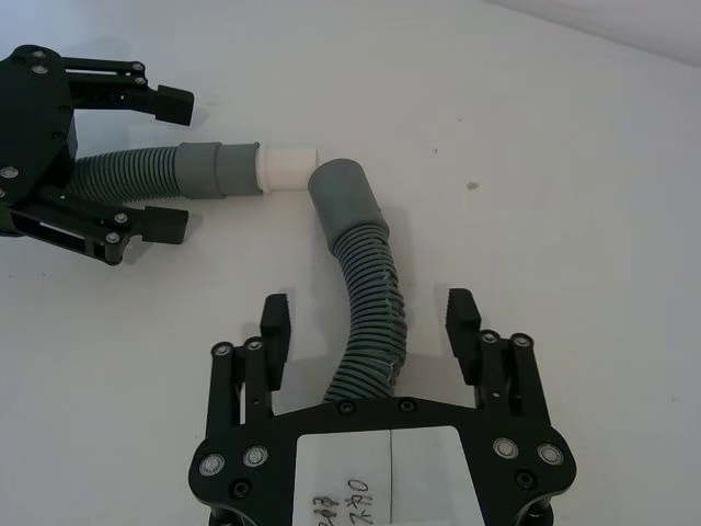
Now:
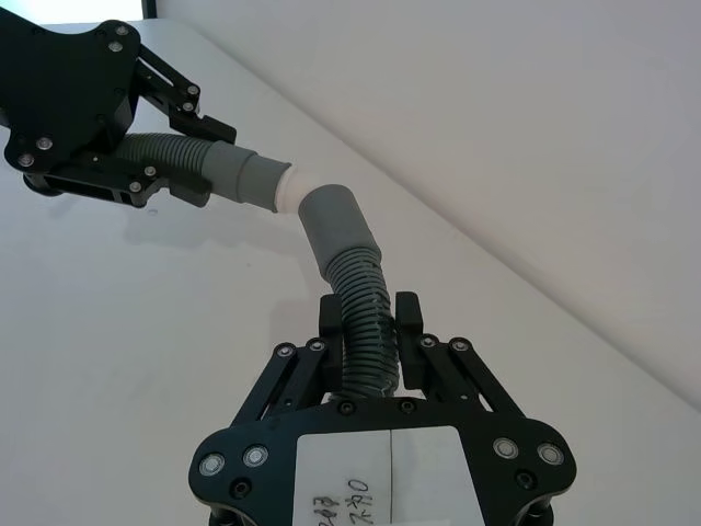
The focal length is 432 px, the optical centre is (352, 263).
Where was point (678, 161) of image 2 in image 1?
out of view
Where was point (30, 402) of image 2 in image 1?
out of view
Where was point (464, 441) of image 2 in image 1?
on the gripper
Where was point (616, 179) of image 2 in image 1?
out of view
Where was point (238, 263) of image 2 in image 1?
hidden
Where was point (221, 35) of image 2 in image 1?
out of view
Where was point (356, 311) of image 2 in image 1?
moved
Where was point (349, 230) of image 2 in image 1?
moved
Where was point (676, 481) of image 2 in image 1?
out of view
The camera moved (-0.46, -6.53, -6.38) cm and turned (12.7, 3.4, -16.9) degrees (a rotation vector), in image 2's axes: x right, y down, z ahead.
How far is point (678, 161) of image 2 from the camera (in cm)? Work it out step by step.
Same point in image 1: out of view, so can't triangulate
Depth by eye ≈ 28.3 cm
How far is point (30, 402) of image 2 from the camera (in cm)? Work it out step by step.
Same point in image 1: out of view, so can't triangulate
Depth by eye ≈ 24.5 cm
